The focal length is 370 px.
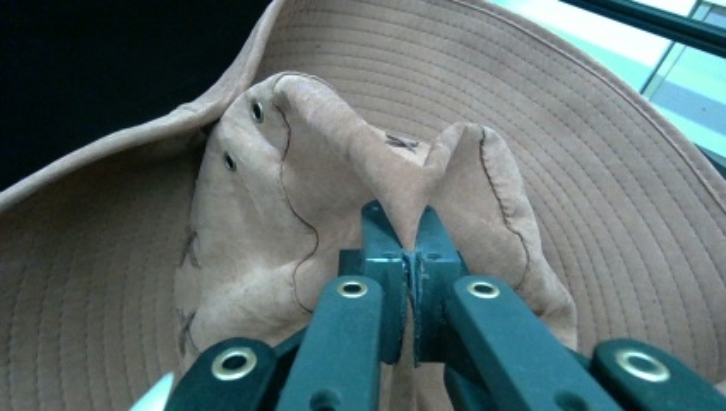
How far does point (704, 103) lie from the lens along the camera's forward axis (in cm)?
112.0

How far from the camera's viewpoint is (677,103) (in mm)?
1165

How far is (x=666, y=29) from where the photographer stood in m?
1.020

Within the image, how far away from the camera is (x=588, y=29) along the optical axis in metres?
1.211

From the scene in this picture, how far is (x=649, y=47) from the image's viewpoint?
1138 millimetres

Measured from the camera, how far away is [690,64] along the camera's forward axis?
1.111 m

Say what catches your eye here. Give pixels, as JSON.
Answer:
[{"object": "crown", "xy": [377, 182]}]

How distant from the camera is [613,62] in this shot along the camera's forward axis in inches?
47.61
